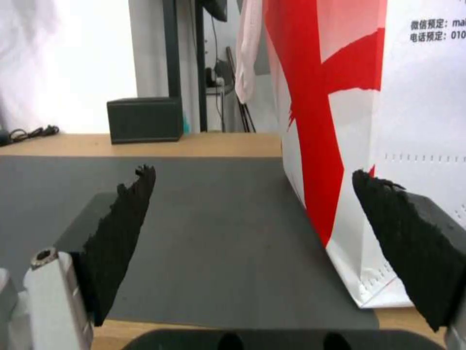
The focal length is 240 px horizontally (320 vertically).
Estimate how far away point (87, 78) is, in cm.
83.7
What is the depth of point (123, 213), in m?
0.099
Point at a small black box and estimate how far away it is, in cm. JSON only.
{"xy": [146, 119], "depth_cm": 71.0}
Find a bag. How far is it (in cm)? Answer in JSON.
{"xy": [369, 72], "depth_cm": 16.8}
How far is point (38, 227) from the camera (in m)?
0.324
